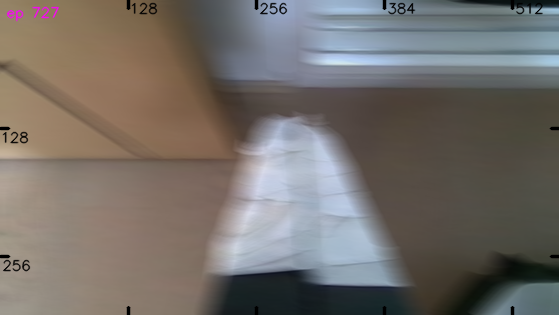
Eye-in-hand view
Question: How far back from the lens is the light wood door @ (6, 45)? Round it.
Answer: 30 centimetres.

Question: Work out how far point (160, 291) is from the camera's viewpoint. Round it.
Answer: Roughly 66 centimetres from the viewpoint.

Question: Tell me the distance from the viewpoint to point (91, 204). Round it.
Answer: 69 centimetres or so.

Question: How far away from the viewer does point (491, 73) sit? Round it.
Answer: I'd say 70 centimetres.

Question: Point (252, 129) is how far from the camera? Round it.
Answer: Approximately 73 centimetres.

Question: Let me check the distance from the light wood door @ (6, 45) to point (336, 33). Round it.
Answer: ~51 centimetres

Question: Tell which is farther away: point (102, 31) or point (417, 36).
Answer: Point (417, 36) is deeper.

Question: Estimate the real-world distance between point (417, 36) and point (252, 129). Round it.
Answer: It's about 32 centimetres.

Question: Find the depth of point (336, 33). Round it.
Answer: About 69 centimetres.

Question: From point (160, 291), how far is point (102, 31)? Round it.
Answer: Somewhere around 49 centimetres.

